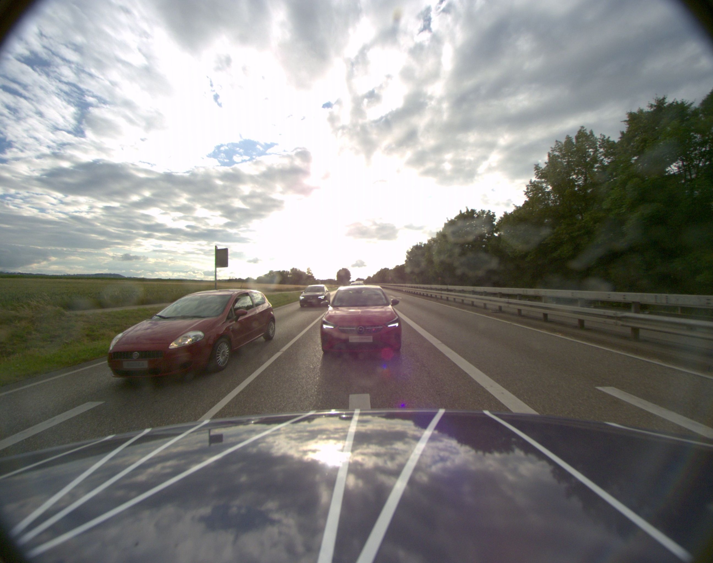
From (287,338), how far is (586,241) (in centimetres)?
2129

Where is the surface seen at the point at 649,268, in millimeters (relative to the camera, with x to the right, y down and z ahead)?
(17698, -936, 15217)

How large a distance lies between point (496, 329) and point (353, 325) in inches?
225

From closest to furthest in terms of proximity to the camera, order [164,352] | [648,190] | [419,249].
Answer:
1. [164,352]
2. [648,190]
3. [419,249]

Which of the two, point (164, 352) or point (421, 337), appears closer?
point (164, 352)

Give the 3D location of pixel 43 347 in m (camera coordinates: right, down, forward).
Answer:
(-9.42, 1.88, 7.49)

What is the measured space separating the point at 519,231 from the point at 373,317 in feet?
73.7

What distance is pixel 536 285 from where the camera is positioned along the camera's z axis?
2640 cm

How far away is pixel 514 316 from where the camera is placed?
34.8 ft

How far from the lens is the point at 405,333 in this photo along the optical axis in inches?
311

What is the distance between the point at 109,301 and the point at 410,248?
219 feet

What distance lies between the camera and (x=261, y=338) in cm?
644

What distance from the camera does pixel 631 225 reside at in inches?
536

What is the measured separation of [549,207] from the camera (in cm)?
2091

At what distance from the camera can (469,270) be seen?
126ft

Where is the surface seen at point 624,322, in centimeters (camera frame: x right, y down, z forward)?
(566, 81, 531)

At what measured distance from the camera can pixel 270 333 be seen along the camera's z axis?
7.03m

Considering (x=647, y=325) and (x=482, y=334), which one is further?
(x=482, y=334)

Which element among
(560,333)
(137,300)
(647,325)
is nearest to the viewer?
(647,325)

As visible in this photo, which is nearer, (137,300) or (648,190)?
(648,190)

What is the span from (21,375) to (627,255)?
27.0 metres

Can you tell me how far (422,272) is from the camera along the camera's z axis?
222ft

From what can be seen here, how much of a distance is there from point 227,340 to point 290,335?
3.55m
